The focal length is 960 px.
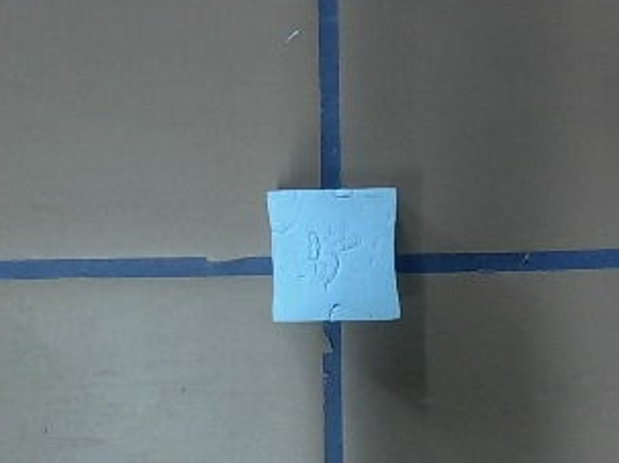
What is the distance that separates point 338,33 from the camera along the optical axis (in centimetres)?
47.9

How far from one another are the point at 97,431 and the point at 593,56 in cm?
32.1

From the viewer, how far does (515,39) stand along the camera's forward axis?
47.8 cm

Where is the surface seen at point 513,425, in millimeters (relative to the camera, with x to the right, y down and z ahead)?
(110, 104, 505)

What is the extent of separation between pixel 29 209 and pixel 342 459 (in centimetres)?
20.9

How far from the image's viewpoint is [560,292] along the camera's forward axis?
1.621ft

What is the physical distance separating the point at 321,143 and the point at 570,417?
0.198 metres

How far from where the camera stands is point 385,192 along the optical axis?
440 mm

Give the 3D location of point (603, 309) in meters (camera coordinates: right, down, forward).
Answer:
(0.155, 0.041, 0.495)

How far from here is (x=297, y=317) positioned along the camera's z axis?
1.445 feet

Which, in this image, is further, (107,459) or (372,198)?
(107,459)

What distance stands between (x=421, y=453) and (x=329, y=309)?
119 mm

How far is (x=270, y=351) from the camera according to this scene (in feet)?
1.645

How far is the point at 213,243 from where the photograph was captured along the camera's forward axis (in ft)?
1.624

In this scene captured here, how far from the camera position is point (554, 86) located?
48.0cm

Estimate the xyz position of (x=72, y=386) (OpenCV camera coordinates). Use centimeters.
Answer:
(-12.5, 8.2, 50.6)

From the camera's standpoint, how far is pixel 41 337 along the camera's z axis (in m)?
0.503

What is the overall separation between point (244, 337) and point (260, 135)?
0.343 ft

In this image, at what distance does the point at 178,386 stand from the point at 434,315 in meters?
0.140

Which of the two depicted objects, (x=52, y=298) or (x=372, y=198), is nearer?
(x=372, y=198)
